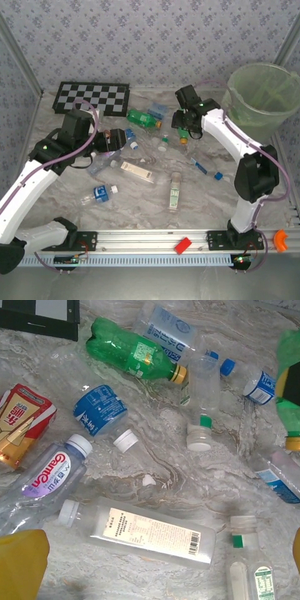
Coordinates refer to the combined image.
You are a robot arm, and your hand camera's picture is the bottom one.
**Need to know the nearer one: the red-and-gold carton at <10, 425> or the crushed blue-labelled bottle at <99, 409>.
A) the crushed blue-labelled bottle
B) the red-and-gold carton**
B) the red-and-gold carton

**need width of the loose white cap at <127, 441>
A) 24 centimetres
B) 6 centimetres
C) 12 centimetres
D) 3 centimetres**
D) 3 centimetres

**Say how far the loose white cap at <127, 441> is from the red-and-gold carton at <10, 425>.
A) 14 centimetres
B) 7 centimetres**
A) 14 centimetres

**Looking at this photo, what's the depth of the loose white cap at <127, 441>?
A) 22 centimetres
B) 33 centimetres
C) 14 centimetres**
B) 33 centimetres

